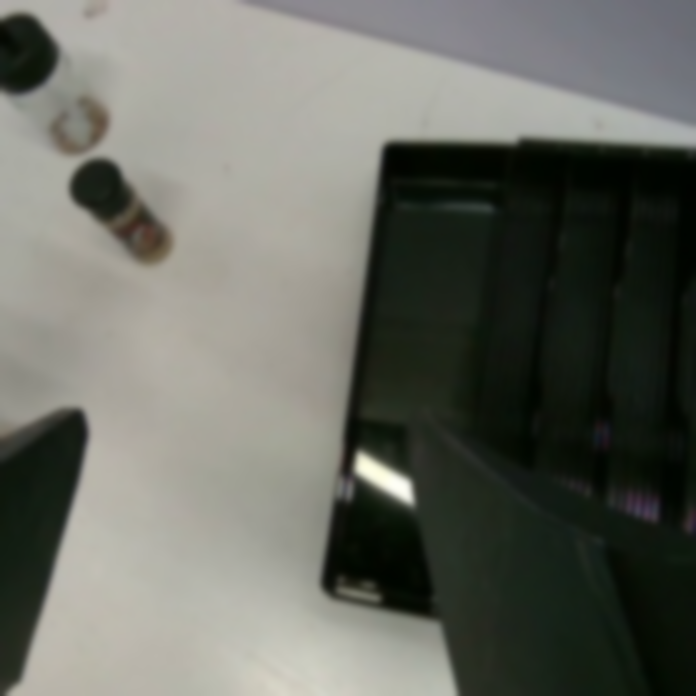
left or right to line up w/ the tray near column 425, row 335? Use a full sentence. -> From the hand's current position, the tray near column 425, row 335 is to the right.
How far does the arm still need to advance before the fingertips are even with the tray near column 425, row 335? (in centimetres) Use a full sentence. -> Projected onto the approach axis, the distance from the fingertips to the tray near column 425, row 335 comes to 20.7 centimetres.
